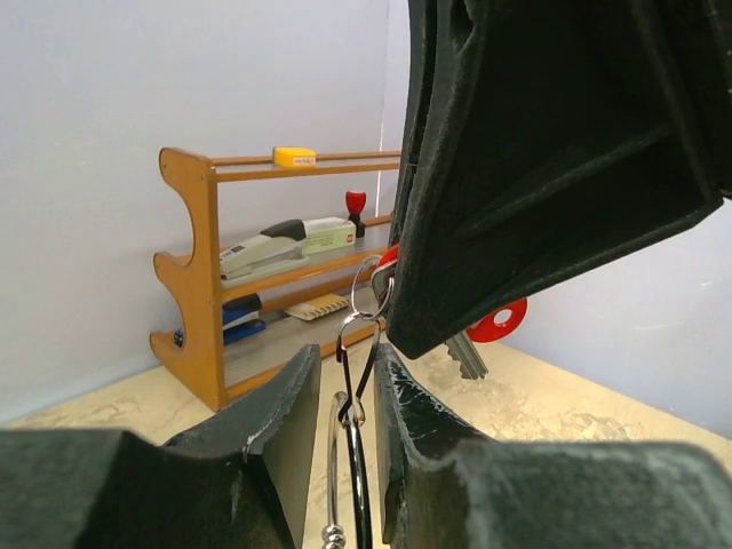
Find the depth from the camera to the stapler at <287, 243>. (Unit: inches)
23.5 inches
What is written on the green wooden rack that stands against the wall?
The wooden rack is not green; it is an orange-brown colour.
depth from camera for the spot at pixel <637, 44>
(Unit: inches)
2.9 inches
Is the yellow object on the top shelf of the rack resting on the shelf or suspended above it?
Resting on the shelf
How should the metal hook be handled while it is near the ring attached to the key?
Grip the hook firmly and move it slowly so that it does not snag or pull on the ring.
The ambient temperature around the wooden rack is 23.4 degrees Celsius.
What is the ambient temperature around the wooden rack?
The ambient temperature around the wooden rack is 23.4 degrees Celsius.
